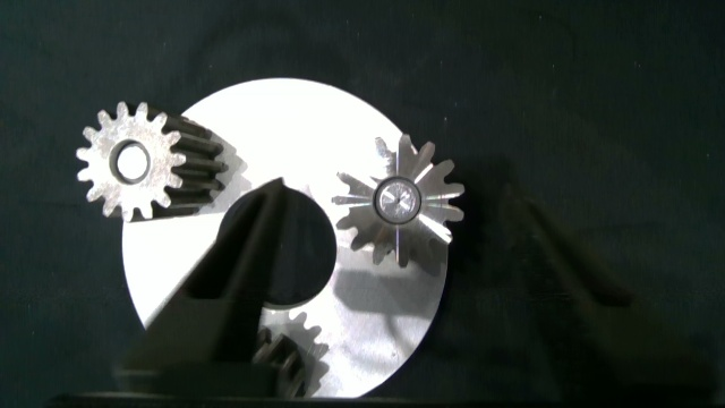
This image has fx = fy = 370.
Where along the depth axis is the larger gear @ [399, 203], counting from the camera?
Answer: Around 12.0 centimetres
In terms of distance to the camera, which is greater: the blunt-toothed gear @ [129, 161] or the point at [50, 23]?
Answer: The point at [50, 23]
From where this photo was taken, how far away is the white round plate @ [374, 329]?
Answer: Around 14.7 centimetres
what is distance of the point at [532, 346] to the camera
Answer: Around 14.7 centimetres
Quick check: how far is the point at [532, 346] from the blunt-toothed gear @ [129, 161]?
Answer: Around 16.8 centimetres
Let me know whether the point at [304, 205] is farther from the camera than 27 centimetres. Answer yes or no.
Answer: No
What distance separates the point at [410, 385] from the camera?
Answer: Around 15.3 centimetres
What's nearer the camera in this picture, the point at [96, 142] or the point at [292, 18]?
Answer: The point at [96, 142]
